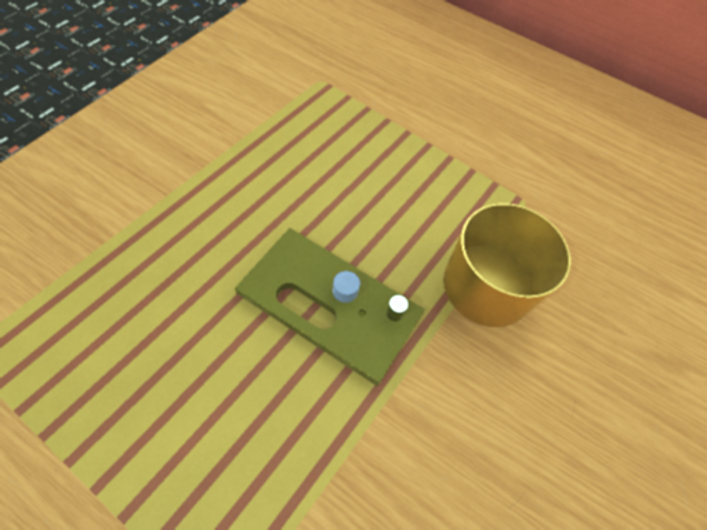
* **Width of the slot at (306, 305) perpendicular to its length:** 21mm
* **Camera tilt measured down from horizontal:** 60°
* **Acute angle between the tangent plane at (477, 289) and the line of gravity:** 2°
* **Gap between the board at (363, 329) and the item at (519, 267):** 28mm
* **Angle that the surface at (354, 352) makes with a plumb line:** 90°
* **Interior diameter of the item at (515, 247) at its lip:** 84mm
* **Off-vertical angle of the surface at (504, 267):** 90°
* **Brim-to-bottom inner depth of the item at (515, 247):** 59mm
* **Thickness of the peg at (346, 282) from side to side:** 21mm
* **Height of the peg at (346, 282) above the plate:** 15mm
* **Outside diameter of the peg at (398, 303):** 14mm
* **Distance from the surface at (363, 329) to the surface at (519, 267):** 161mm
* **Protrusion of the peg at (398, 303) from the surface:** 19mm
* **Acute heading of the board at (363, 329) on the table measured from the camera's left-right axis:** 33°
